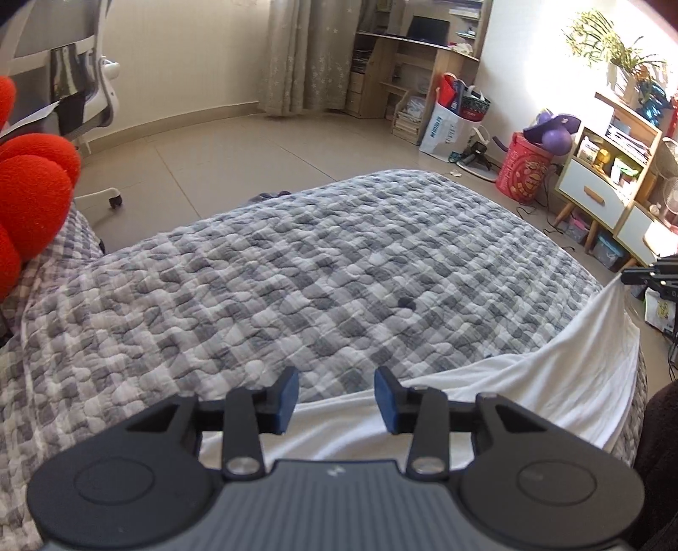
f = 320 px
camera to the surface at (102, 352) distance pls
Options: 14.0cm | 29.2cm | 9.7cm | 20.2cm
20.2cm
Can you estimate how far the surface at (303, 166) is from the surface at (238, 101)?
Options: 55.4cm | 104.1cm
104.1cm
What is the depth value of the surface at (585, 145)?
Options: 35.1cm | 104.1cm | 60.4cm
104.1cm
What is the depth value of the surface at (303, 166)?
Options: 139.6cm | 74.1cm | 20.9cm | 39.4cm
139.6cm
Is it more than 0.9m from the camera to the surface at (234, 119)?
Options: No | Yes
Yes
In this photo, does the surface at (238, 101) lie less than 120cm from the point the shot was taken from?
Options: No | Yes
No
